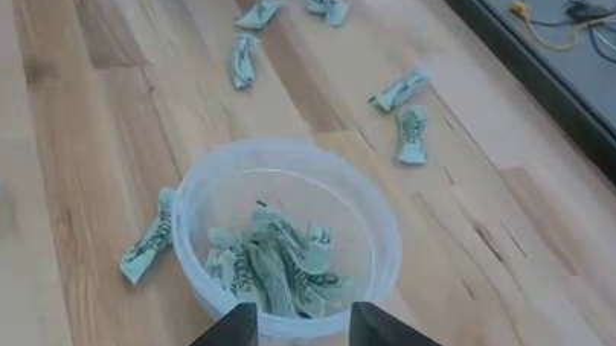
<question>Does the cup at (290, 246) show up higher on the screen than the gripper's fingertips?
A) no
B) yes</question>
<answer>B)</answer>
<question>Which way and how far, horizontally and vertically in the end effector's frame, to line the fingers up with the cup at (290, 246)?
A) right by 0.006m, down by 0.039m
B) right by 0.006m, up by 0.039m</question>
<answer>A)</answer>
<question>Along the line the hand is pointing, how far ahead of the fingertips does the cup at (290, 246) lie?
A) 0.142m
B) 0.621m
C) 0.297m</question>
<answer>A)</answer>
